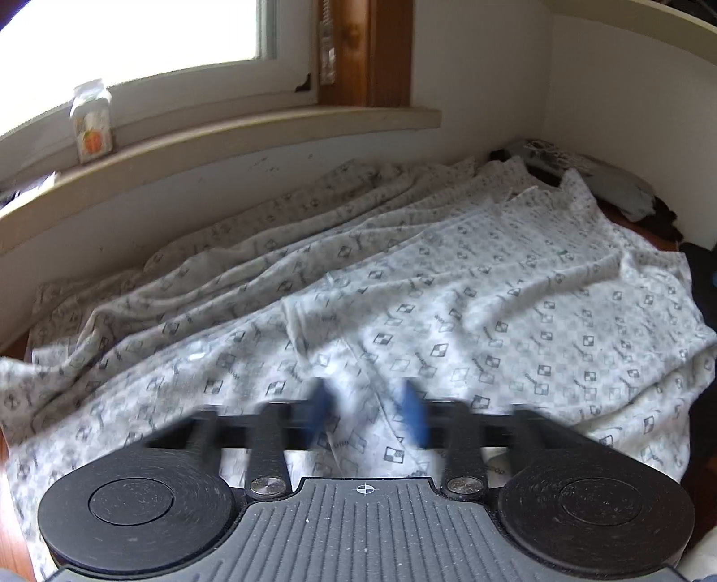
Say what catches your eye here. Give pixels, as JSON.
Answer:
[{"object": "small carton", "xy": [92, 123]}]

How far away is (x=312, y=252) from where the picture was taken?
0.798 feet

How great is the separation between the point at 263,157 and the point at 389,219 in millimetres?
150

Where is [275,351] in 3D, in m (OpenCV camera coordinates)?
(-0.051, 0.027, 0.182)

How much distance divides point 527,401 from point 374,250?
6.61 inches

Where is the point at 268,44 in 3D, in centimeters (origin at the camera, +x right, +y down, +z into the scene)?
(-13.0, -34.2, 32.9)

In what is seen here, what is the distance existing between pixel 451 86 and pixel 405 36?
145 millimetres

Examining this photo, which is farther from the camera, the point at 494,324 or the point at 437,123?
the point at 437,123

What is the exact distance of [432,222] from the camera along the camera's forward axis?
33.0 cm

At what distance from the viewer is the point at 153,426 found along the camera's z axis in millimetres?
137

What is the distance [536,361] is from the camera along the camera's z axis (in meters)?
0.179

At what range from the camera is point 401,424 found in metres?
0.143

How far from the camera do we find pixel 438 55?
0.391m

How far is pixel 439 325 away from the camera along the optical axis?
0.662 feet

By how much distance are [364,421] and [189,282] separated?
15.8 centimetres

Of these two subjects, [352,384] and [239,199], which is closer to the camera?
[352,384]

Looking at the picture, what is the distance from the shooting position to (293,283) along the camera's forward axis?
0.229 metres

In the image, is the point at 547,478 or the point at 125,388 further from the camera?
the point at 125,388
